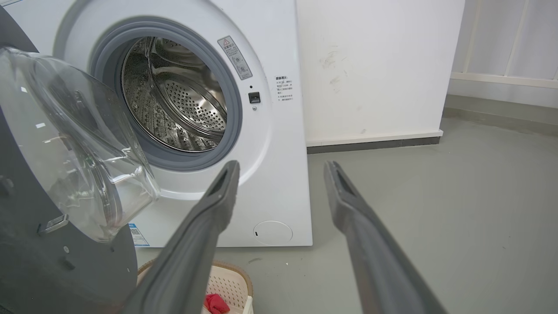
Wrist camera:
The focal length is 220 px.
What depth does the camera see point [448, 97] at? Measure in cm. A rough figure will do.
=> 138 centimetres.
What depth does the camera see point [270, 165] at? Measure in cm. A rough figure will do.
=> 50 centimetres.
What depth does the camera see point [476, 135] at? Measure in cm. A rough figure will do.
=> 110 centimetres.
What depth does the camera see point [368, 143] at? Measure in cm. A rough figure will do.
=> 111 centimetres.
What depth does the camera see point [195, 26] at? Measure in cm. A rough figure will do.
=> 39 centimetres.
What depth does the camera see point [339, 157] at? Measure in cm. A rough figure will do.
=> 110 centimetres.
